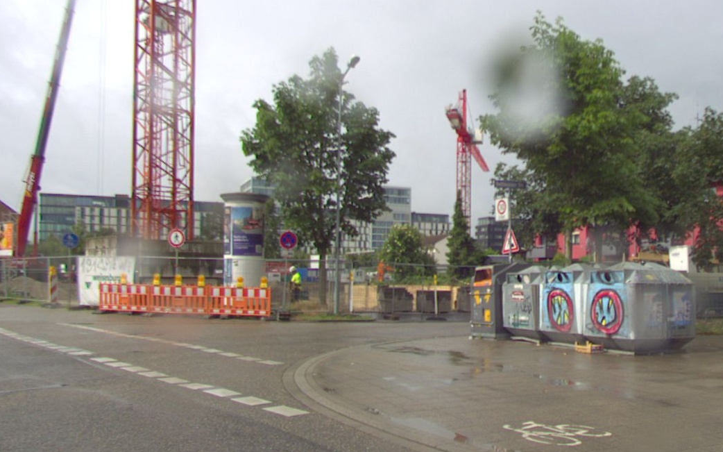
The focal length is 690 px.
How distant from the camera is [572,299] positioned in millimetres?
13020

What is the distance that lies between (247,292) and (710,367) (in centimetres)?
1692

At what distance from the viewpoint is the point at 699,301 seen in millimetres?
11792

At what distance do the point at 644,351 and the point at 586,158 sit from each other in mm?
7963

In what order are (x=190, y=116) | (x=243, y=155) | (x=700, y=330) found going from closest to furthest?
(x=700, y=330), (x=243, y=155), (x=190, y=116)

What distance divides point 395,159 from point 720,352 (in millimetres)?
16252

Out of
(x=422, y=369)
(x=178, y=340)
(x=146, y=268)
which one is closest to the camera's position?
(x=422, y=369)

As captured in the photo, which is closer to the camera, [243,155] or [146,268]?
[243,155]

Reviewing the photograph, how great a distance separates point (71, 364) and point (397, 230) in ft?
188

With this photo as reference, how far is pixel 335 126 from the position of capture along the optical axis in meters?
26.3

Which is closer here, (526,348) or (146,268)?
(526,348)

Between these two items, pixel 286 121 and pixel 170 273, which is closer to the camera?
pixel 286 121

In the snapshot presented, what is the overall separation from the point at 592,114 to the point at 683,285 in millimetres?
5600

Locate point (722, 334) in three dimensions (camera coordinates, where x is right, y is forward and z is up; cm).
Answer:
(914, 1640, -266)

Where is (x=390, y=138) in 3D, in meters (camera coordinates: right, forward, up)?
(1.15, 26.61, 3.24)

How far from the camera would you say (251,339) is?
1652cm

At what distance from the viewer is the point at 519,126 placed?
1882cm

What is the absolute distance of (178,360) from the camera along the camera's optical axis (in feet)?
39.1

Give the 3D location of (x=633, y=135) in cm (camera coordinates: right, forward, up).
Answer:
(711, 1741, 234)

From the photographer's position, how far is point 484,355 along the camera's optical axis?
12.4 m

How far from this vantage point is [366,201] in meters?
26.1

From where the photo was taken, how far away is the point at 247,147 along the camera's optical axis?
24.5 meters

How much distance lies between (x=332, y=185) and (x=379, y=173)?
319cm
